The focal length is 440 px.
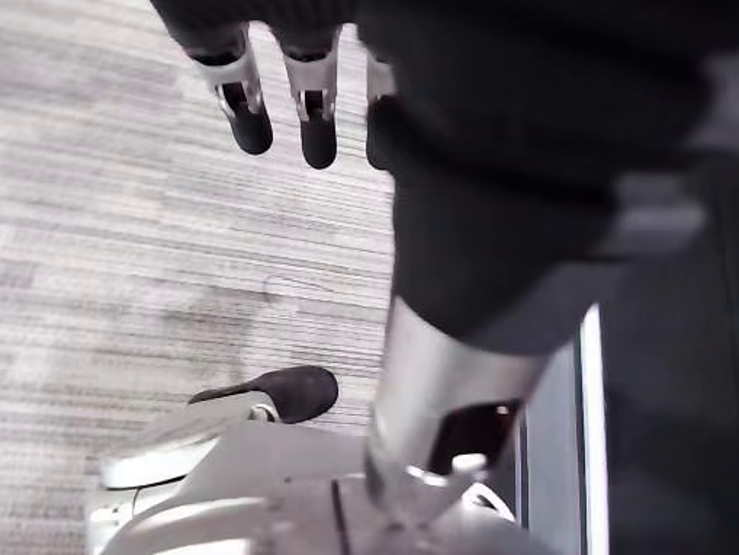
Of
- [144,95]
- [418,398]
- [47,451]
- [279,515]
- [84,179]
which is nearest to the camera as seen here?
[418,398]

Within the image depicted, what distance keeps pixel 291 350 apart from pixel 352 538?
462 mm

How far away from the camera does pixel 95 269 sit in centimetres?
52.5

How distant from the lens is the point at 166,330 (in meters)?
0.532

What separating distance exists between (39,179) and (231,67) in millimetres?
538

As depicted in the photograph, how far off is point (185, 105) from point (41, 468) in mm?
467

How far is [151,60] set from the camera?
0.594 m

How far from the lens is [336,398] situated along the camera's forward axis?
567 mm

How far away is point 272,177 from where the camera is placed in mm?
609

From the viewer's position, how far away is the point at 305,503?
130mm

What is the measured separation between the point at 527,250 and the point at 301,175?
590mm

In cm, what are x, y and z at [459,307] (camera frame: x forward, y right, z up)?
(7.0, 1.4, -0.5)

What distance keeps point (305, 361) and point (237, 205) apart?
22.7 cm

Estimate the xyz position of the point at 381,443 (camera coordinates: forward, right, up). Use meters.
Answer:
(0.099, 0.003, -0.037)

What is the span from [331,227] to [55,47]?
0.427 metres

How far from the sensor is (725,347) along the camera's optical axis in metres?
0.601

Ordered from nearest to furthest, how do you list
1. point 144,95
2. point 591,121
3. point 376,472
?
1. point 591,121
2. point 376,472
3. point 144,95

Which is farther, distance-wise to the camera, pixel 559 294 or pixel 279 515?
pixel 279 515

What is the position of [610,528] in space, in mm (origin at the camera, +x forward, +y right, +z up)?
(491, 264, -274)

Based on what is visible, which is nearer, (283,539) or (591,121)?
(591,121)

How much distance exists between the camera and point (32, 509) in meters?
0.463

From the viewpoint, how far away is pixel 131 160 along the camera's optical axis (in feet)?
1.843
